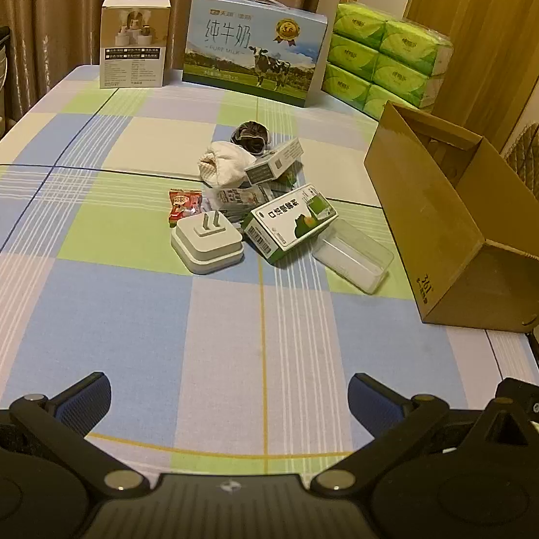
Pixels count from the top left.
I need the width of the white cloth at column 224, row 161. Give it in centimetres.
Roughly 6.2 centimeters.
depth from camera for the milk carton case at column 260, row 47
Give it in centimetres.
Roughly 60.2 centimeters.
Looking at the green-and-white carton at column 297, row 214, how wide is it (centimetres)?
Roughly 5.6 centimeters.
